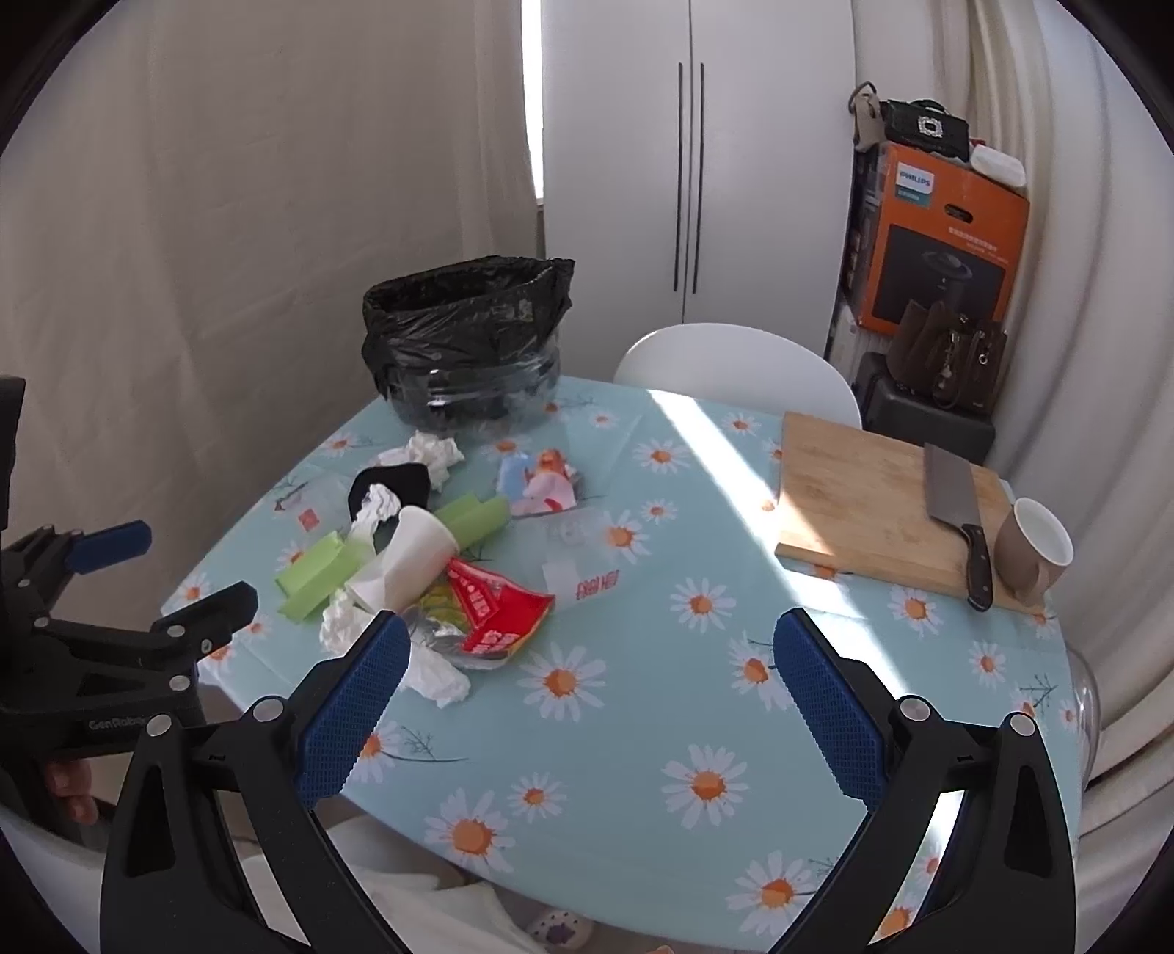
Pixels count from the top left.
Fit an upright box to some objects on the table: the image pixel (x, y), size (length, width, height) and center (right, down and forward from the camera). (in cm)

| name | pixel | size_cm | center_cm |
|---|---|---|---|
| red snack bag | [502, 614] | [9.2, 7.0, 2.7] | [-8.1, 10.9, 33.6] |

